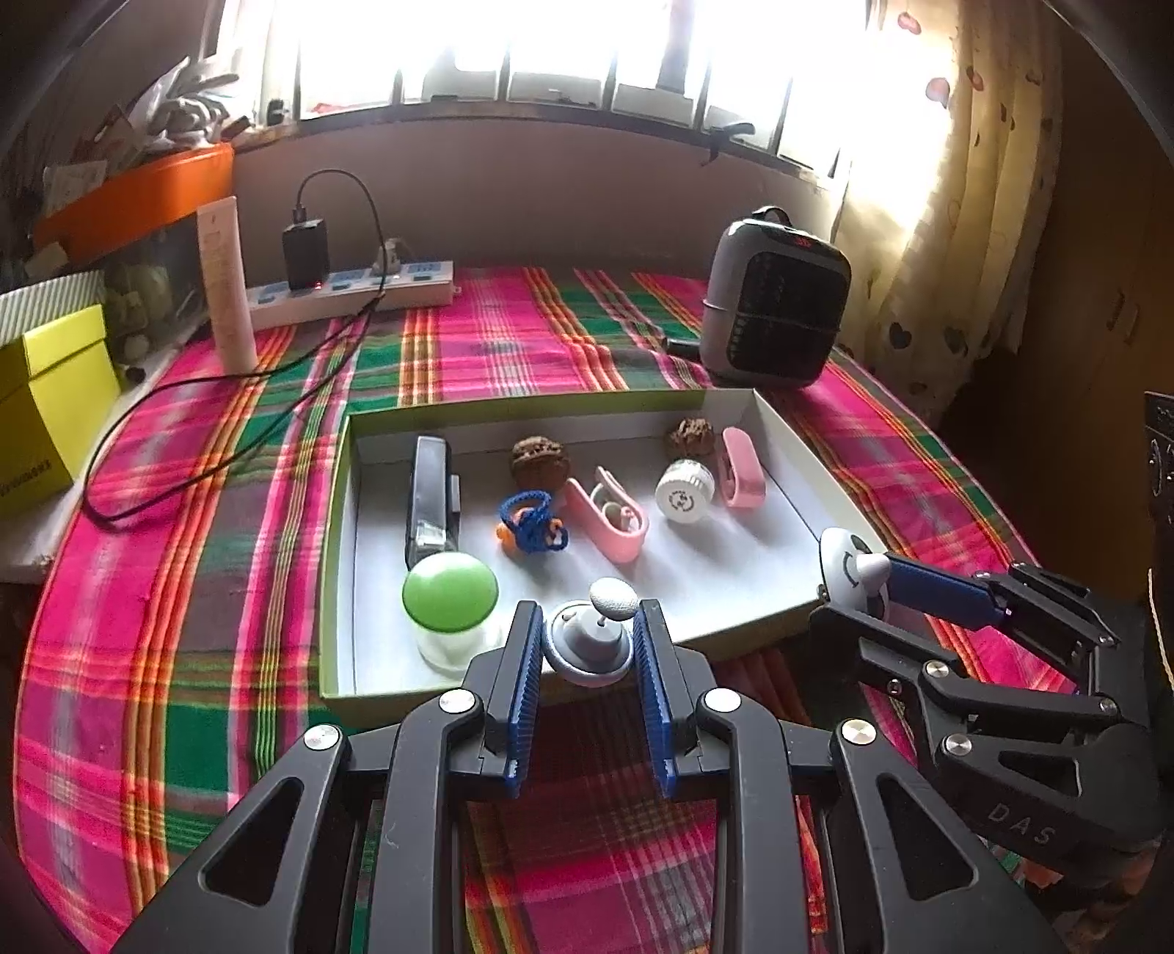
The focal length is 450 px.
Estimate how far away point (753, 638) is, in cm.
16.3
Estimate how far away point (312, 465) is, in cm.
22.0
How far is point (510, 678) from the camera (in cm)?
8.6
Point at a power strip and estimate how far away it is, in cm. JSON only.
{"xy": [422, 282], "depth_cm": 37.0}
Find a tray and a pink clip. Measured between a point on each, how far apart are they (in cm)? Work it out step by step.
Tray: pixel (735, 581), depth: about 20.5 cm
Pink clip: pixel (609, 514), depth: about 21.1 cm
Difference across the image: about 6.8 cm
Depth difference = 21.1 - 20.5 = 0.6 cm
Straight-line distance = sqrt(difference across the image^2 + depth difference^2) = sqrt(6.8^2 + 0.6^2) = 6.8 cm
